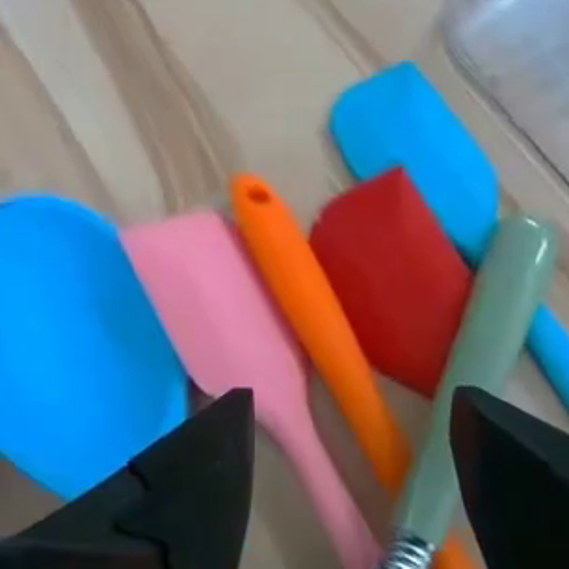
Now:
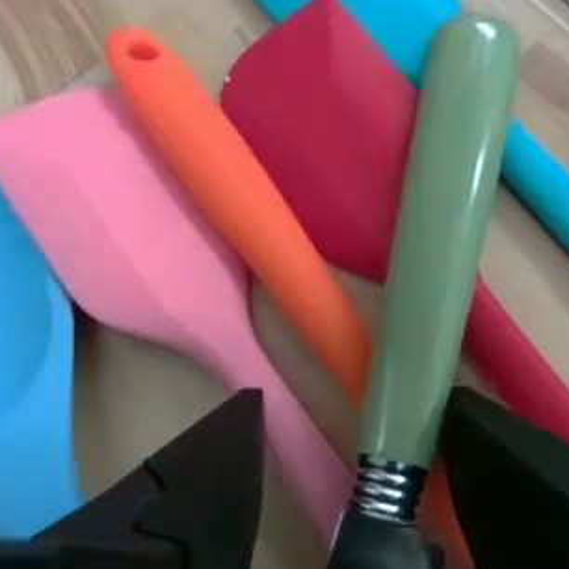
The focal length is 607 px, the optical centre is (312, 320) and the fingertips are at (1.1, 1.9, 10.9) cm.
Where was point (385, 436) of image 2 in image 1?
[412, 514]
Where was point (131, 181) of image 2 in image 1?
[240, 288]
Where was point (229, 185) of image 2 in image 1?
[312, 305]
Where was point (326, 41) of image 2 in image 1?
[396, 206]
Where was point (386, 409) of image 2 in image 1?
[416, 494]
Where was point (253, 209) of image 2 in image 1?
[323, 322]
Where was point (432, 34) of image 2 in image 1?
[492, 226]
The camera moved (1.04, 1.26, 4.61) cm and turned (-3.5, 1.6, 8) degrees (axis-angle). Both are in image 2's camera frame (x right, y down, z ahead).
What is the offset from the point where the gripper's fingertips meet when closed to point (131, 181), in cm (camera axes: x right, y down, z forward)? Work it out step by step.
In image 1: (240, 288)
Lens distortion: small
With the camera's turn undone = (240, 288) rotated by (3.5, -1.6, -8) degrees = (216, 262)
Disparity in x = 216 − 131 = 85 px
Pixels from centre = 216 − 312 = -96 px
Depth = (focal length × move right − pixels from centre × move ahead) ÷ disparity = (607 × 1.04 − (-96) × 4.61) ÷ 85 = (631.28 − (-442.56)) ÷ 85 = 1073.84 ÷ 85 = 12.6 cm
Right of the camera = (x − centre x) × depth ÷ focal length = (131 − 312) × 12.6 ÷ 607 = -3.8 cm
Down from the camera = (y − centre y) × depth ÷ focal length = (181 − 320) × 12.6 ÷ 607 = -2.9 cm
Offset = (right, down, depth) − fingertips = (-3.8, -2.9, 12.6) − (1.1, 1.9, 10.9) = (-4.9, -4.8, 1.7) cm
Is that point where the fingertips would close? no
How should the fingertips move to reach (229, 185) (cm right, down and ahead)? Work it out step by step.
In image 1: (312, 305)
Lens distortion: small
With the camera's turn undone = (312, 305) rotated by (3.5, -1.6, -8) degrees = (290, 269)
Disparity in y = 269 − 185 = 84 px
Pixels from centre = 269 − 320 = -51 px
Depth = (focal length × move down − pixels from centre × move ahead) ÷ disparity = (607 × 1.26 − (-51) × 4.61) ÷ 84 = (764.82 − (-235.11)) ÷ 84 = 999.93 ÷ 84 = 11.9 cm
Right of the camera = (x − centre x) × depth ÷ focal length = (229 − 312) × 11.9 ÷ 607 = -1.6 cm
Down from the camera = (y − centre y) × depth ÷ focal length = (185 − 320) × 11.9 ÷ 607 = -2.6 cm
Offset = (right, down, depth) − fingertips = (-1.6, -2.6, 11.9) − (1.1, 1.9, 10.9) = (-2.7, -4.5, 1.0) cm
Is that point where the fingertips would close? no
